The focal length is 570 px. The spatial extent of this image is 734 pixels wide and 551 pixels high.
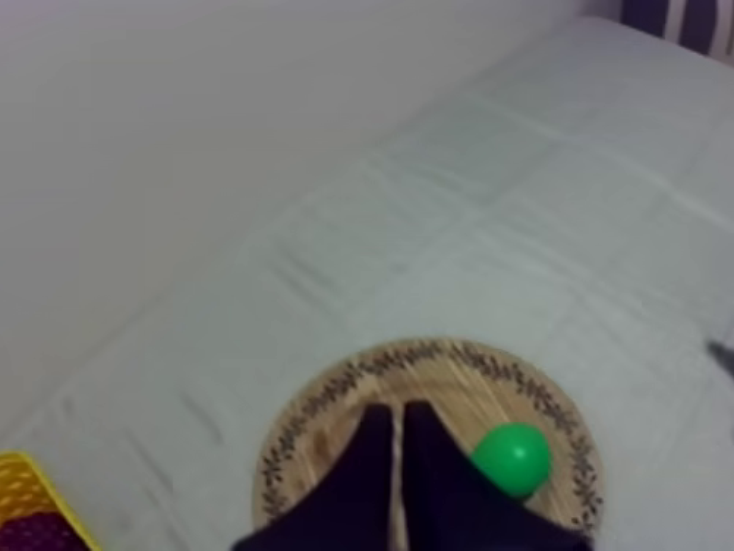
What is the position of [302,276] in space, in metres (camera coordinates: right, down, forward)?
(-0.067, 0.001, 0.593)

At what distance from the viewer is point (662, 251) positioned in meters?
0.56

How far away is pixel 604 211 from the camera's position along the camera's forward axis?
612mm

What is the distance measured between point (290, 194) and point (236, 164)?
0.09 m

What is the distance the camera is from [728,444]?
0.41 meters

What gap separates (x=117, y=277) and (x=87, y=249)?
4.9 cm

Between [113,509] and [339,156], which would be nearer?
[113,509]

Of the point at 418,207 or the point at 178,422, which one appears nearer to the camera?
the point at 178,422

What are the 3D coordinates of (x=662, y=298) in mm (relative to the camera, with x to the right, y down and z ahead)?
(302, 23, 523)

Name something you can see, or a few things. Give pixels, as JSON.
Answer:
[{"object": "small red fruit", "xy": [30, 532]}, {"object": "green toy pear", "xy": [513, 459]}]

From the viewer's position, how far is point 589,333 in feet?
1.67

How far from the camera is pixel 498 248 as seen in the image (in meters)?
0.59

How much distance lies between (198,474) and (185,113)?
1.081 feet

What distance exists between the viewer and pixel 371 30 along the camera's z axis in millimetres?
621

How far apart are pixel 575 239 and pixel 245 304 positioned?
1.177 feet

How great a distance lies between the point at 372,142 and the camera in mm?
717

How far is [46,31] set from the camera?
36.5 cm

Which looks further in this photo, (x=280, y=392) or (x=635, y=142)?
(x=635, y=142)
